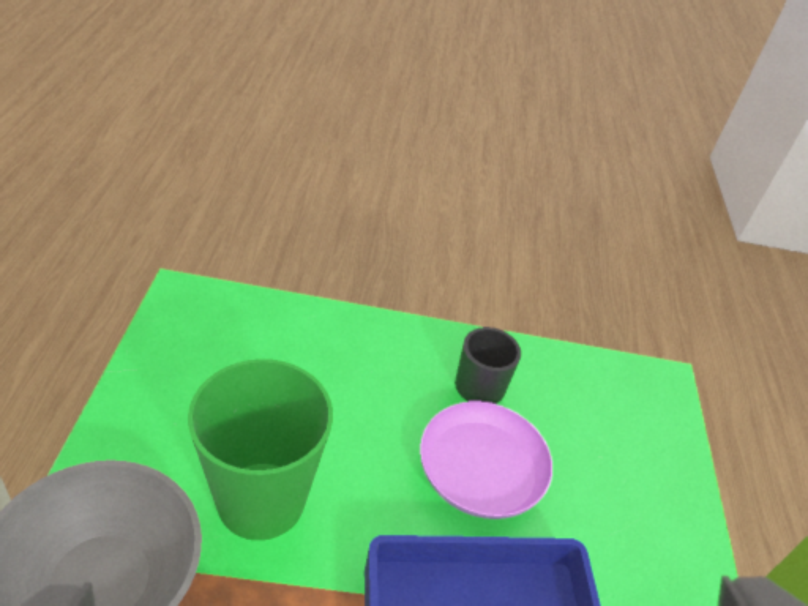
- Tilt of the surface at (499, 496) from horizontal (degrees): 0
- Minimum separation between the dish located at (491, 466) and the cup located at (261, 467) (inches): 3
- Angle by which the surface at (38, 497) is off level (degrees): 60
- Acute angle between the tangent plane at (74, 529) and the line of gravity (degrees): 48
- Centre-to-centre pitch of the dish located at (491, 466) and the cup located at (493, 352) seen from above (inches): 3
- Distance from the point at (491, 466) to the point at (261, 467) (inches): 7
